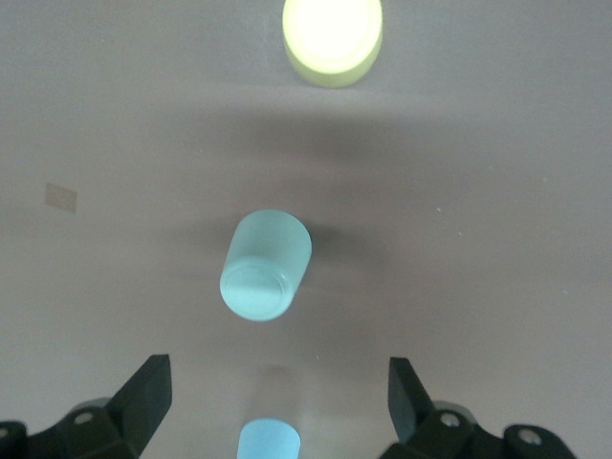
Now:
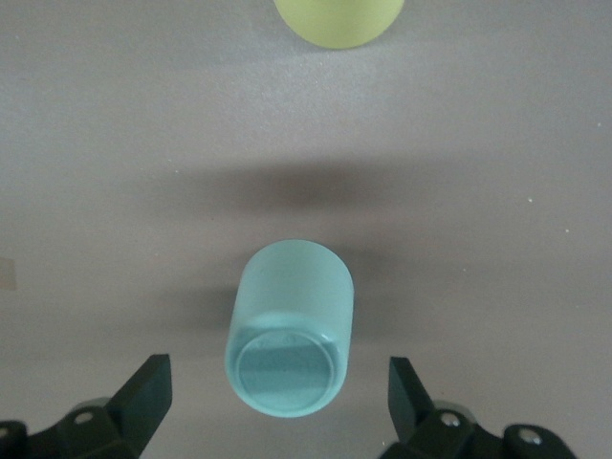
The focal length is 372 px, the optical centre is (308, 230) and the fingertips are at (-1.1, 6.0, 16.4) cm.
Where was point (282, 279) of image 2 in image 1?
[262, 237]
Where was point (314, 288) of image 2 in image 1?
[282, 247]
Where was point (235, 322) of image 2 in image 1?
[229, 258]
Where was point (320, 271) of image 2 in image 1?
[289, 237]
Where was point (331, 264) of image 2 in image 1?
[297, 234]
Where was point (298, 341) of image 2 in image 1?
[266, 275]
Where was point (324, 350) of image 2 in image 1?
[281, 284]
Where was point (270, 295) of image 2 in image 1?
[253, 245]
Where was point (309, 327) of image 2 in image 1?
[274, 269]
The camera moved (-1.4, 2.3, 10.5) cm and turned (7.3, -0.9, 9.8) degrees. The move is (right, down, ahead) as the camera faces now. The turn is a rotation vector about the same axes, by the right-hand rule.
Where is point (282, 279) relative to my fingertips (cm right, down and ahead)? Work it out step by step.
Same point in image 1: (262, 237)
Lens distortion: small, but the point shifts too little to triangulate reliably
Depth ~ 19.4 cm
Right of the camera = (x - centre x) * depth / focal length = (282 - 308) * 19.4 / 372 = -1.4 cm
Down from the camera = (y - centre y) * depth / focal length = (279 - 230) * 19.4 / 372 = 2.6 cm
From the fingertips = (right, down, depth) - fingertips = (-1.4, 2.6, 19.4) - (-1.1, 6.0, 16.4) = (-0.3, -3.4, 3.0) cm
Between the fingers? no
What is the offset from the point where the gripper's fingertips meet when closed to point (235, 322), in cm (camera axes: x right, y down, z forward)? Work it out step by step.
Same point in image 1: (229, 258)
Lens distortion: small
Corrected for the turn = (229, 258) rotated by (-7.3, 0.9, -9.8) degrees = (244, 319)
Parallax in x = 244 - 235 = 9 px, too small to triangulate
Depth ~ 17.8 cm
Right of the camera = (x - centre x) * depth / focal length = (235 - 308) * 17.8 / 372 = -3.5 cm
Down from the camera = (y - centre y) * depth / focal length = (322 - 230) * 17.8 / 372 = 4.4 cm
From the fingertips = (right, down, depth) - fingertips = (-3.5, 4.4, 17.8) - (-1.1, 6.0, 16.4) = (-2.4, -1.6, 1.4) cm
Between the fingers? no
